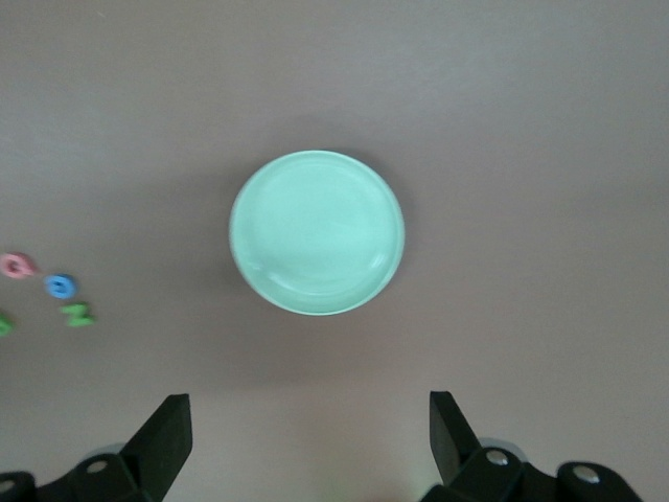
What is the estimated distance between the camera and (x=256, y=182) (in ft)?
1.493

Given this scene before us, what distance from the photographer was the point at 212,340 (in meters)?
0.543

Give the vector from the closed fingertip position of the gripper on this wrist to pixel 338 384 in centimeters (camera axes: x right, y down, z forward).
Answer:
(1.3, 12.2, 39.6)

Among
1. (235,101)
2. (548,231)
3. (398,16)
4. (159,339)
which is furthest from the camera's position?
(159,339)

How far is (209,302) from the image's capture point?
1.721ft

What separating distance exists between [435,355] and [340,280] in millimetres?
167

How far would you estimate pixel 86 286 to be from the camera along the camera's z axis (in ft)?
1.711

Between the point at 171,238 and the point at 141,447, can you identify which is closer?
the point at 141,447

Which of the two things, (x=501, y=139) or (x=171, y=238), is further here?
(x=171, y=238)

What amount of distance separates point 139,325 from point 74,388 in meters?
0.153

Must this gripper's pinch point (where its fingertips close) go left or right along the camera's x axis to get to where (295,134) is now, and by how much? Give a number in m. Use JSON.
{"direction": "left", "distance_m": 0.036}

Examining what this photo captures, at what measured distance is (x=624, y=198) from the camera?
466mm

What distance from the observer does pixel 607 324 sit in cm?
51.9

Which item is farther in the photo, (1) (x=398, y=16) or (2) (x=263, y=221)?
(2) (x=263, y=221)

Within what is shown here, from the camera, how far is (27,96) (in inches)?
17.66

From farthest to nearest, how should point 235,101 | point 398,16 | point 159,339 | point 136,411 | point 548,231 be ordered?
1. point 136,411
2. point 159,339
3. point 548,231
4. point 235,101
5. point 398,16

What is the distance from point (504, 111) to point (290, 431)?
1.666ft

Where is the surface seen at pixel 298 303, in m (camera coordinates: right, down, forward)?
(-0.048, 0.063, 0.502)

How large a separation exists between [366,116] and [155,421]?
390 millimetres

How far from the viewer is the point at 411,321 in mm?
525

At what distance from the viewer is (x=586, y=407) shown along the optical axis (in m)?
0.561

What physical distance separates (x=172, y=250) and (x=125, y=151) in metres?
0.127

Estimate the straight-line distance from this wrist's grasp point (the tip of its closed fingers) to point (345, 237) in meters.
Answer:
0.334

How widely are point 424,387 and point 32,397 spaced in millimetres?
564

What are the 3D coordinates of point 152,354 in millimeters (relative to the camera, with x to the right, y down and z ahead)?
(-253, 139, 552)

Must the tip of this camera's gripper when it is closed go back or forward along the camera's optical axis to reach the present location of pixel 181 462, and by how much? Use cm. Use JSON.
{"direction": "back", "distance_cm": 2.5}

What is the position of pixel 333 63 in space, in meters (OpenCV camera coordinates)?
(-0.003, -0.202, 0.430)
